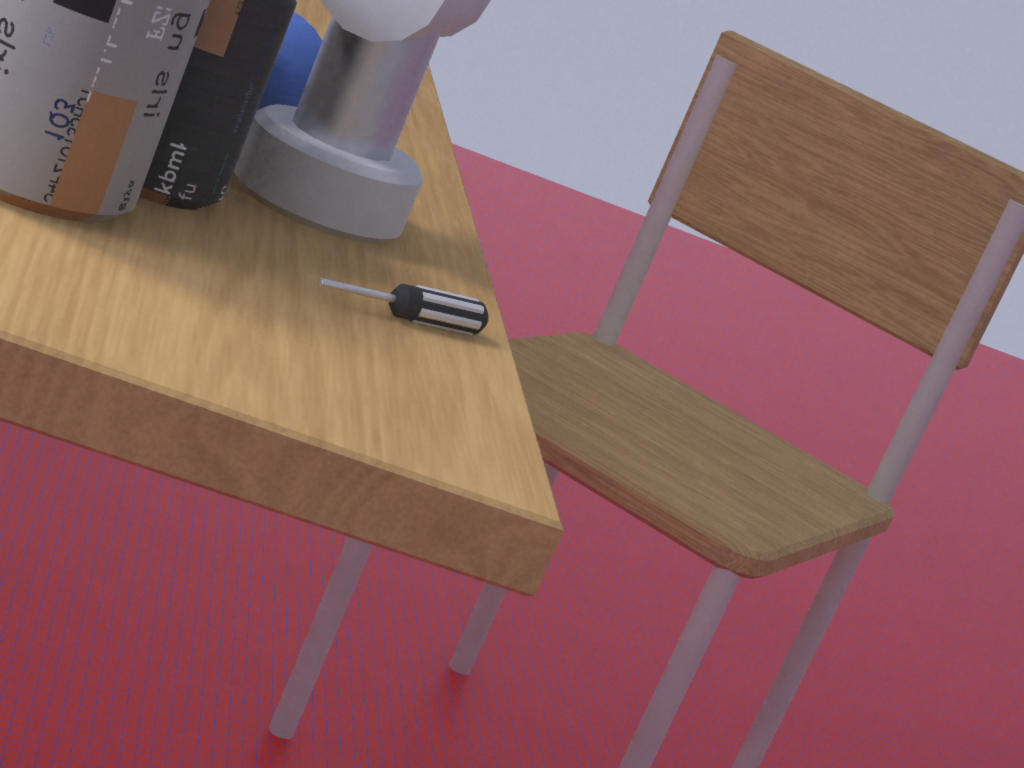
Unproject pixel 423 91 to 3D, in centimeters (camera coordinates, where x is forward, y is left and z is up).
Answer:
(136.8, 5.6, 18.7)

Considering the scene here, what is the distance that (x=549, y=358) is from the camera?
238.0cm

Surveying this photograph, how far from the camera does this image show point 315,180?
3.113 feet

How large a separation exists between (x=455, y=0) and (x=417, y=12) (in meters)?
0.02

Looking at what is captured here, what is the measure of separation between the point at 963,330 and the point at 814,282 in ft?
0.60

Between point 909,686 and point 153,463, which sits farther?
point 909,686

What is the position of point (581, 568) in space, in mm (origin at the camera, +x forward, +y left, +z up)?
(3155, -102, -271)

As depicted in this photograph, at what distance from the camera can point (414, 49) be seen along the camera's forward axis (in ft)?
3.13

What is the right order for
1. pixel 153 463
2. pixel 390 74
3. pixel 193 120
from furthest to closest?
pixel 390 74 > pixel 193 120 > pixel 153 463

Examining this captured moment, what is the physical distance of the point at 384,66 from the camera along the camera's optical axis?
95.2 cm

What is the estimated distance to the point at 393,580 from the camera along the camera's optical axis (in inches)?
111.89

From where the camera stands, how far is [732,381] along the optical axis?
14.769 feet

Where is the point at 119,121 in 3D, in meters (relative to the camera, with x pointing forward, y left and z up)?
(0.815, 0.149, 0.100)

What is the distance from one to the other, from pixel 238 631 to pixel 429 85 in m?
1.26

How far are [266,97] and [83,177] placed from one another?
224mm

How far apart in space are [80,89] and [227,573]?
1.90m

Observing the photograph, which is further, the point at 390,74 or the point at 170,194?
the point at 390,74

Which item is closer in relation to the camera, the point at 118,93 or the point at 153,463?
the point at 153,463

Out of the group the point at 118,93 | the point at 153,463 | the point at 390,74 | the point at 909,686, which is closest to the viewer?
the point at 153,463

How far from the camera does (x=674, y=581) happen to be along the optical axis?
325.9 centimetres

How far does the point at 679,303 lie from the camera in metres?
4.97

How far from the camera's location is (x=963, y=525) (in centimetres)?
418.4

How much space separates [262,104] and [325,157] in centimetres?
9.8
